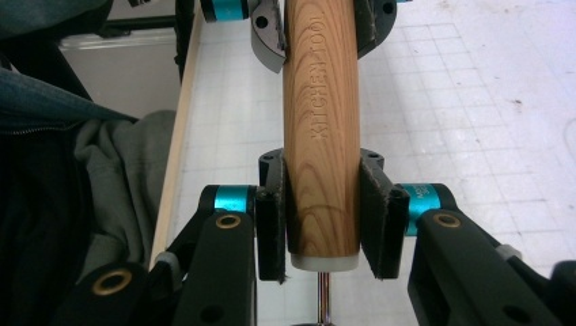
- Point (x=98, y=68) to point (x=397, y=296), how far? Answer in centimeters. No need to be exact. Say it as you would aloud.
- one hundred fifty-two centimetres
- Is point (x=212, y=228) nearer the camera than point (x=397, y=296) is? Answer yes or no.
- yes
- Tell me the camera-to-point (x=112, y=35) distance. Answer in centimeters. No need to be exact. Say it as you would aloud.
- one hundred forty centimetres
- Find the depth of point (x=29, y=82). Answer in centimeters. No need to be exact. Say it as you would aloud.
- twenty-nine centimetres
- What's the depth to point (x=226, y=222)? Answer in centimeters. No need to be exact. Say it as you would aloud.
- seven centimetres
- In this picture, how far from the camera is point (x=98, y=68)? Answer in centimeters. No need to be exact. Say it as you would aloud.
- one hundred twenty-nine centimetres
